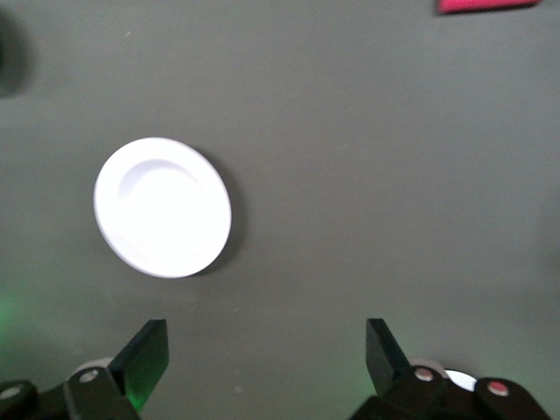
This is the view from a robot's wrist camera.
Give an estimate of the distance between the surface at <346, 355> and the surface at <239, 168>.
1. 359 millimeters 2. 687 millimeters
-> 1. 359 millimeters
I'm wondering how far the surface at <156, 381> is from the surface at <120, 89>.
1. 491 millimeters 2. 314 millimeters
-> 1. 491 millimeters
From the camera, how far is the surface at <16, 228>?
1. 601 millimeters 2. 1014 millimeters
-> 1. 601 millimeters
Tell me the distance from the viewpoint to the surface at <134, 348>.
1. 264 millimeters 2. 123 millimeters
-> 2. 123 millimeters
